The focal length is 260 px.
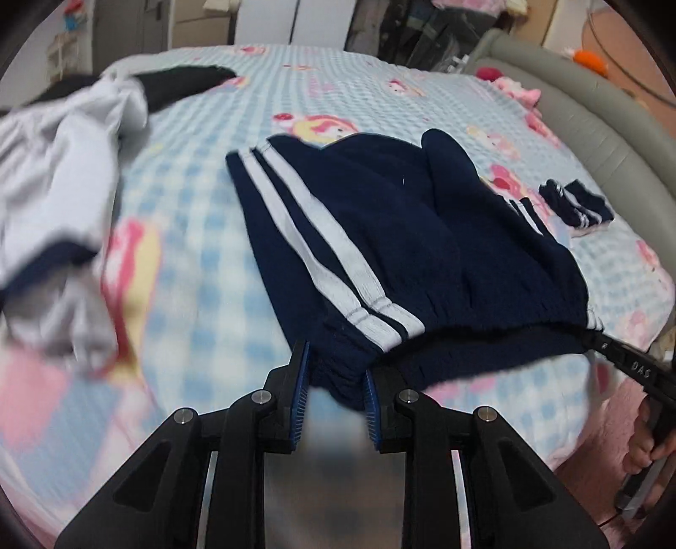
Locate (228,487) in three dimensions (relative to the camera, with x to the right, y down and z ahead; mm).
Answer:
(-23, 47, 42)

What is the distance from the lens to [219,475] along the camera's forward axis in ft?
0.147

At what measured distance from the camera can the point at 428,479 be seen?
0.043 metres

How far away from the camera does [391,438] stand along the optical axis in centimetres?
6.3

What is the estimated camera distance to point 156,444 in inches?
1.83

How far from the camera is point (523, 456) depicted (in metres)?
0.042

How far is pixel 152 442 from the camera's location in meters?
0.047

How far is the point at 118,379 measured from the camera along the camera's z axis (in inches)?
4.01

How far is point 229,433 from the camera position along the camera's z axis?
0.057 metres

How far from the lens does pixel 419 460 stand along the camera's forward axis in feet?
0.160
